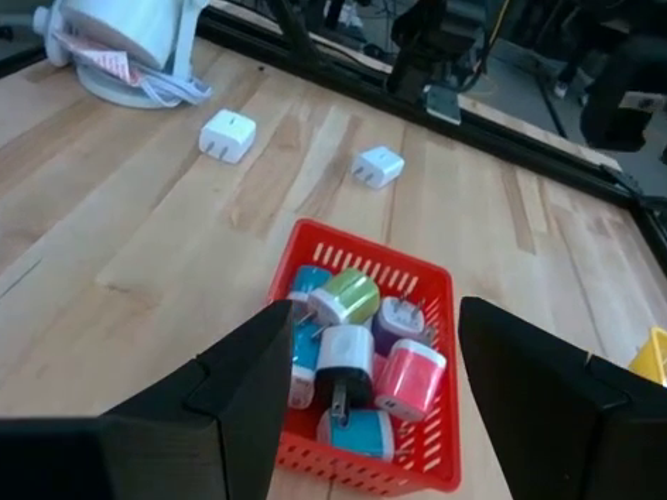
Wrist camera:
the surface at (505, 301) range from camera: 41.1 cm
camera range to the surface at (74, 336): 26.6 cm
direct distance the surface at (325, 157)–the surface at (505, 301): 23.2 cm
range to the surface at (334, 110): 57.9 cm
the surface at (221, 170)–the surface at (334, 110) distance: 21.5 cm
depth reading for the surface at (62, 23): 40.9 cm
